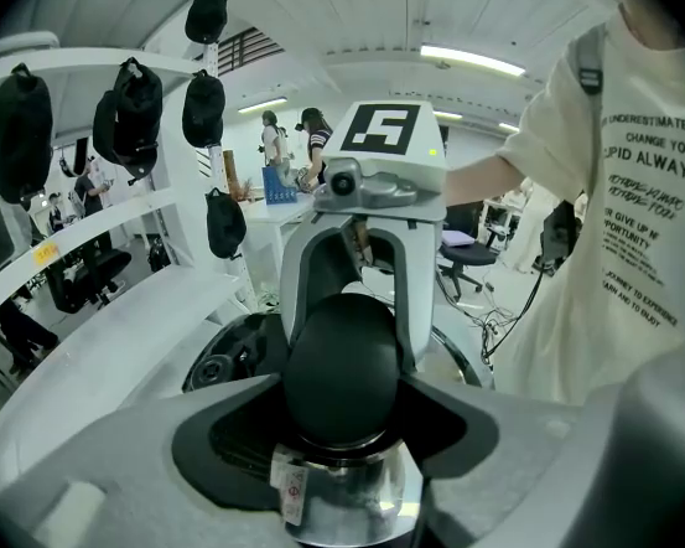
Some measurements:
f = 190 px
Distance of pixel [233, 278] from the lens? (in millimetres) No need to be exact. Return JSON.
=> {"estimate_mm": 766}
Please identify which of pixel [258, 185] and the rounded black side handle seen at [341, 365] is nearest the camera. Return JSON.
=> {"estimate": "rounded black side handle seen at [341, 365]"}
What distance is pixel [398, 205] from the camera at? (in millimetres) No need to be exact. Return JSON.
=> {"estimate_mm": 125}
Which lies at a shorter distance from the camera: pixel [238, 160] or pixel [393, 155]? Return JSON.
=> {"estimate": "pixel [393, 155]"}
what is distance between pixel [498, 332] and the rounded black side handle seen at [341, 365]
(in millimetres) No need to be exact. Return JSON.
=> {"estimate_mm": 1724}
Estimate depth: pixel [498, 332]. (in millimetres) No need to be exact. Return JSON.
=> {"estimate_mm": 1206}
